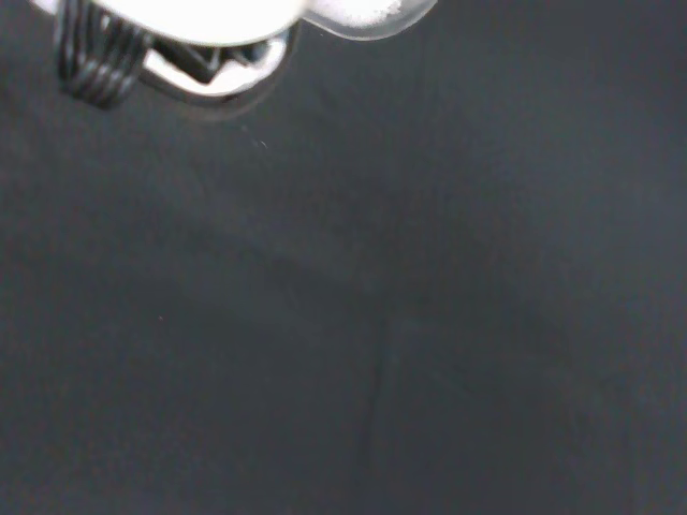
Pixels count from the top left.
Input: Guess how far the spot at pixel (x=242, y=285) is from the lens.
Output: 34.1 cm, roughly.
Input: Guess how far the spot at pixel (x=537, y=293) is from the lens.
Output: 47.0 cm, roughly.
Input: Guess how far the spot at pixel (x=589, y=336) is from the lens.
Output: 49.0 cm, roughly.
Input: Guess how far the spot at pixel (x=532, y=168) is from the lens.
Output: 50.8 cm, roughly.
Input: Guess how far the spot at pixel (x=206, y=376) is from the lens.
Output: 31.7 cm, roughly.
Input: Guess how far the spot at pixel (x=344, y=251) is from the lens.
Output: 38.4 cm, roughly.
